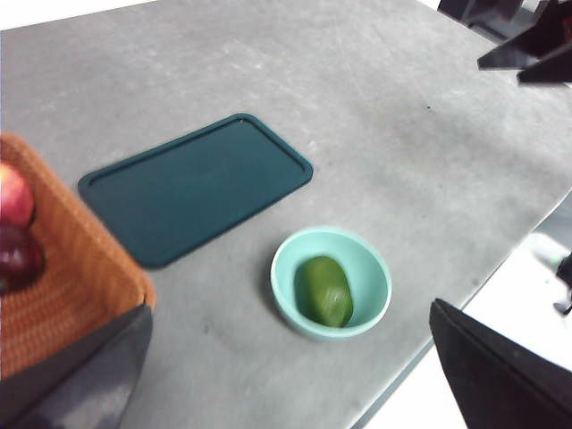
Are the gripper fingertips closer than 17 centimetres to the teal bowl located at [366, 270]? no
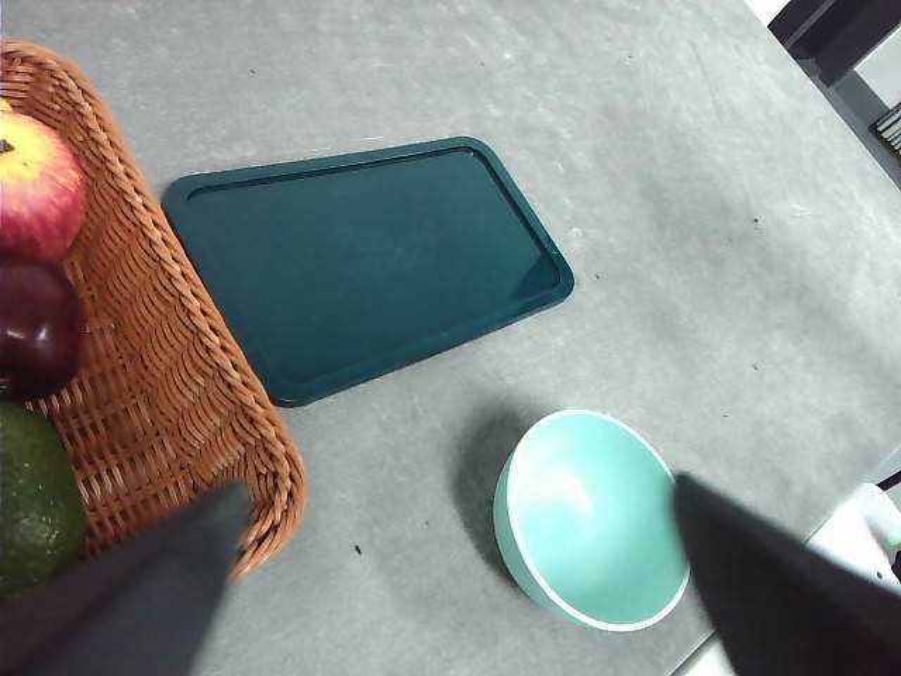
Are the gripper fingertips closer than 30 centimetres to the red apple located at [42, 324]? yes
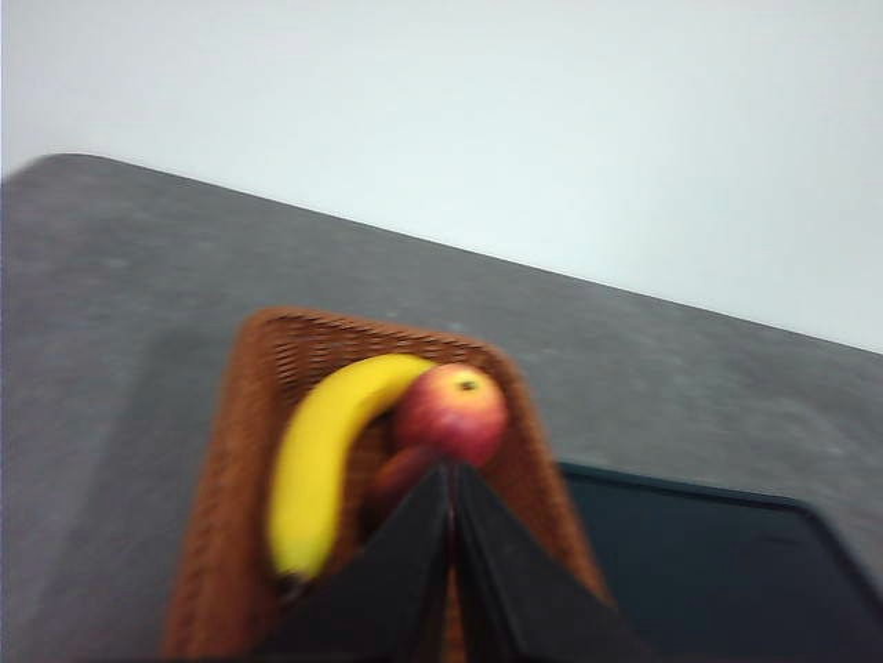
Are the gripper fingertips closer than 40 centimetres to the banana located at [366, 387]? yes
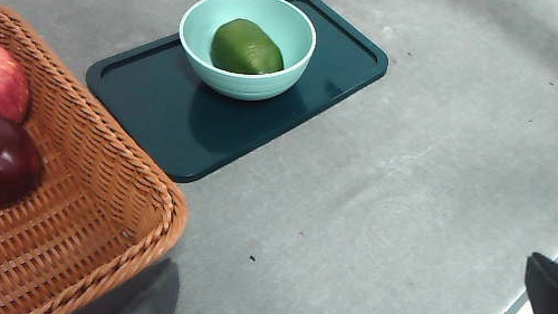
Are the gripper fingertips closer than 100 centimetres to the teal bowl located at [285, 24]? yes
